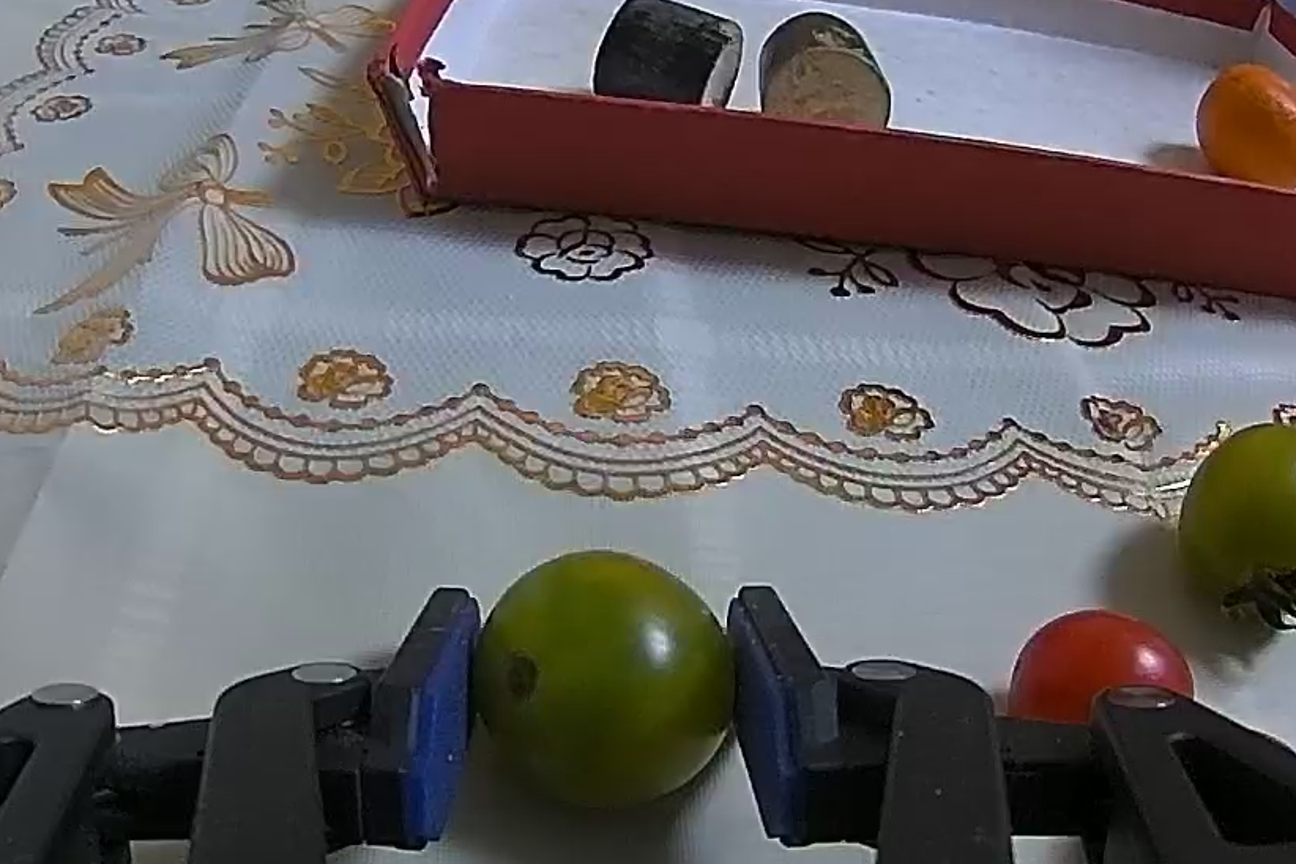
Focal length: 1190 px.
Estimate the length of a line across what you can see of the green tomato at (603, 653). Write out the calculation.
Physical size ≈ 3.3 cm
Edges: (603, 551), (603, 811)
Apparent size = 811 − 551 = 260 px
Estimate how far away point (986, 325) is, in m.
0.264
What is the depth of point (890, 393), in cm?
24.1
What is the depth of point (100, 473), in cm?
19.7
